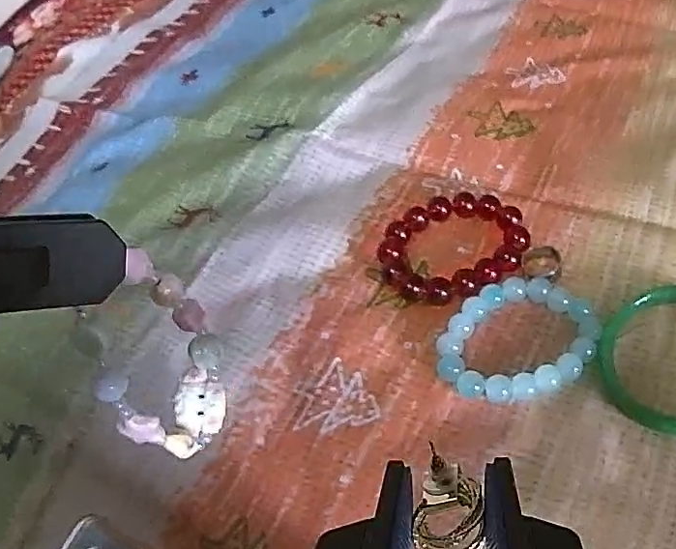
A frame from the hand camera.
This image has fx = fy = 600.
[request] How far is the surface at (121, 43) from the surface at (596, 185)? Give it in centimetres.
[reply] 52
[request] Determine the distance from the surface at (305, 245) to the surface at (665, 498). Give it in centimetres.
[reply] 21
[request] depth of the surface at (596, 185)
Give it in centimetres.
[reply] 30
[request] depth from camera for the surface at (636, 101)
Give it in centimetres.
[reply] 34
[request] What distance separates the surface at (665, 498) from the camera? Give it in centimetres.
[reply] 19
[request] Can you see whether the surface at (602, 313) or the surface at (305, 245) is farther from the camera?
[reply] surface at (305, 245)
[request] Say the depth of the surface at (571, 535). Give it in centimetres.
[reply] 9
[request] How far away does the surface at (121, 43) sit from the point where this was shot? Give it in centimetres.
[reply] 58
